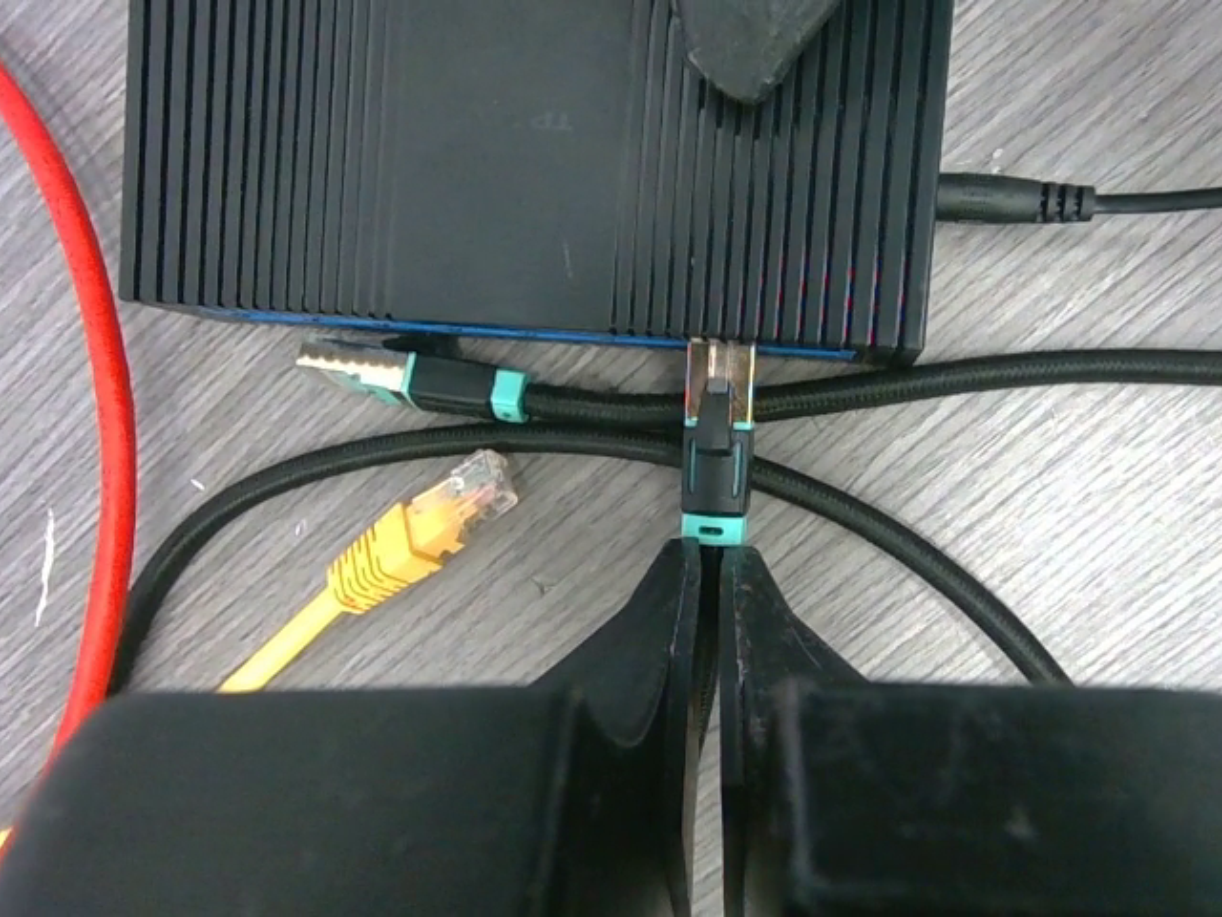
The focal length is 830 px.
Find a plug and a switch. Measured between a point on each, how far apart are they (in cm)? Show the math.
Plug: at (716, 430), depth ≈ 14.0 cm
Switch: at (487, 172), depth ≈ 13.6 cm
Difference in the image plane ≈ 5.7 cm
Depth difference = 14.0 - 13.6 = 0.4 cm
Total distance = √(difference in the image plane² + depth difference²) = √(5.7² + 0.4²) = 5.7 cm
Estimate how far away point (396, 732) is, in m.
0.03
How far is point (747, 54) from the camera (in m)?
0.12
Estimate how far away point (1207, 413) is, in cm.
14.9
